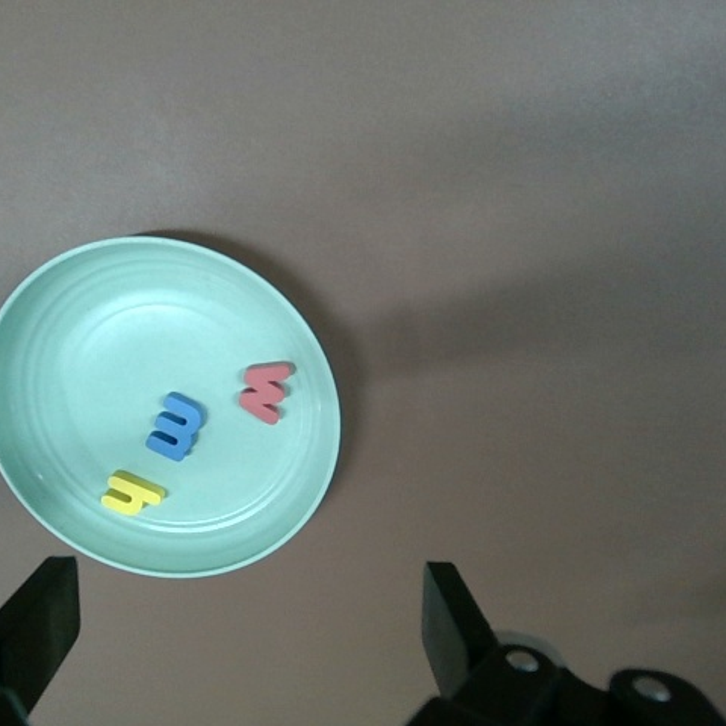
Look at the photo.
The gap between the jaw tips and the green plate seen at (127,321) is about 19.9 centimeters.
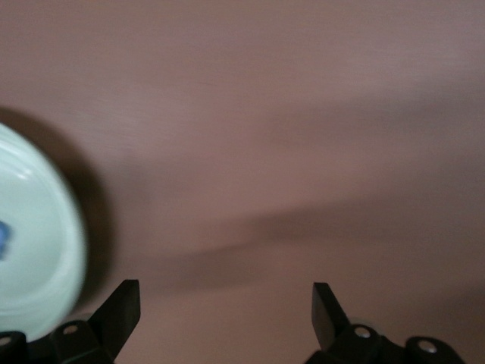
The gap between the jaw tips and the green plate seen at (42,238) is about 17.9 centimeters.
